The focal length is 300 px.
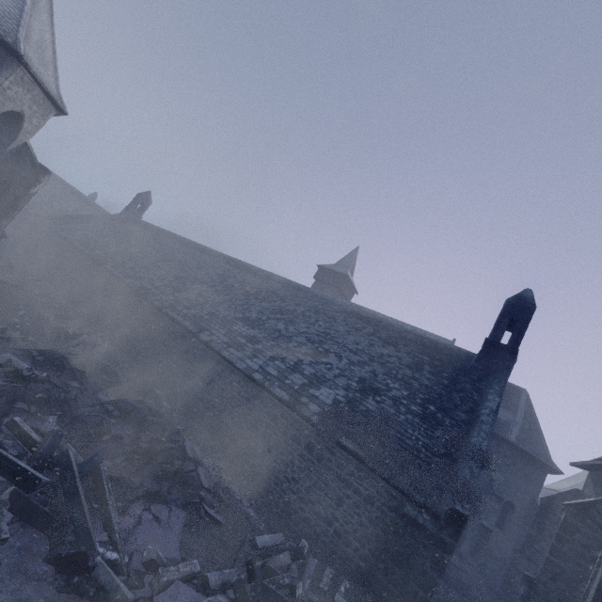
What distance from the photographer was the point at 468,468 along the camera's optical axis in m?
8.43

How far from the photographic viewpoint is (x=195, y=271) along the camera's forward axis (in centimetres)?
2231

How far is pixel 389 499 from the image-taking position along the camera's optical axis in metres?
8.16

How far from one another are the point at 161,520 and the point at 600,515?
46.9 feet

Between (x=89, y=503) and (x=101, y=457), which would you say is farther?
(x=101, y=457)

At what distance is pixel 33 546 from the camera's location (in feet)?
14.1

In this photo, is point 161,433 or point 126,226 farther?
point 126,226

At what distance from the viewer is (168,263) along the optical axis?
23.3 m

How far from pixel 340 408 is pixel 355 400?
1.22 meters

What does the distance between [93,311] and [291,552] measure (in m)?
18.9

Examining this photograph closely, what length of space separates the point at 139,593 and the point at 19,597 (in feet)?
4.78

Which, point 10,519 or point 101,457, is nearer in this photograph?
point 10,519

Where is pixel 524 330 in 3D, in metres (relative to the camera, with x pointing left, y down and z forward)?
(-10.05, 1.33, 13.54)

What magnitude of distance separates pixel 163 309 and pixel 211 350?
4.67 meters

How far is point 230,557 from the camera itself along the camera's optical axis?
578 cm

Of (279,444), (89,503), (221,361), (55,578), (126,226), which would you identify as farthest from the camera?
(126,226)

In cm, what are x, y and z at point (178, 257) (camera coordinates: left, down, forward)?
(1027, -366, 2519)

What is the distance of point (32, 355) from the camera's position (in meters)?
8.34

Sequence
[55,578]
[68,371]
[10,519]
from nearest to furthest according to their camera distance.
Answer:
[55,578] → [10,519] → [68,371]

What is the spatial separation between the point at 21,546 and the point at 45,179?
507 inches

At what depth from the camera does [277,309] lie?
17.2m

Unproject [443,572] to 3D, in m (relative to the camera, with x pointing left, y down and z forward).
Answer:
(-3.26, 6.20, 6.88)

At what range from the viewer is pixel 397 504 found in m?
8.04
